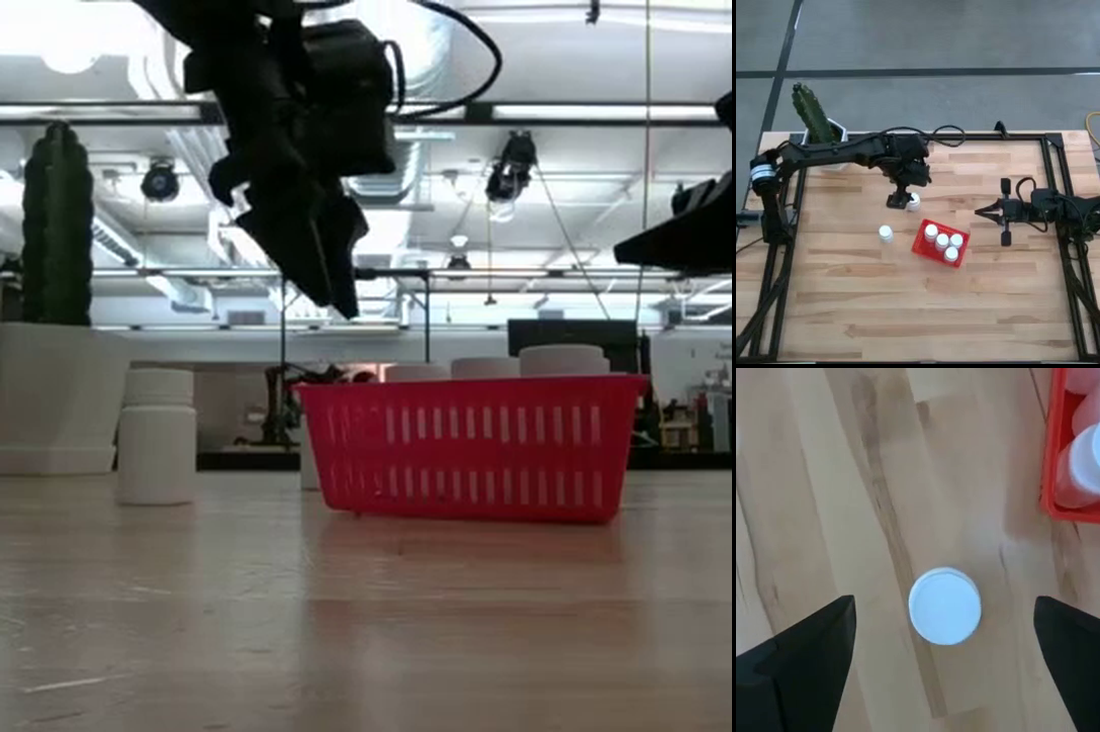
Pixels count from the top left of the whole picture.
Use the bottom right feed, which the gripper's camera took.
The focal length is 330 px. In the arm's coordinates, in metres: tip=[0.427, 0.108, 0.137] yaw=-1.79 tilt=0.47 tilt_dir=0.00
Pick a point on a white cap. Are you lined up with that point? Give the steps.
White cap: pixel (943, 608)
Going straight down, the gripper lands at: (949, 604)
Gap right in the image ≈ -0.003 m
Gap up in the image ≈ -0.003 m
Image right, in the arm's axes = (cos(yaw), sin(yaw)) = (cos(-1.79), sin(-1.79)) = (-0.217, -0.976)
Image up, in the arm's axes = (-sin(yaw), cos(yaw)) = (0.976, -0.217)
Move = gap right × image right + gap up × image up = -0.003 × (-0.217, -0.976) + (-0.003) × (0.976, -0.217) = (-0.002, 0.004) m
Goal = tip + move = (0.427, 0.108) + (-0.002, 0.004) = (0.425, 0.112) m
Length of the move = √((-0.002)² + 0.004²) = 0.004 m
Lined up (within 0.02 m)? 0.004 < 0.02, so yes
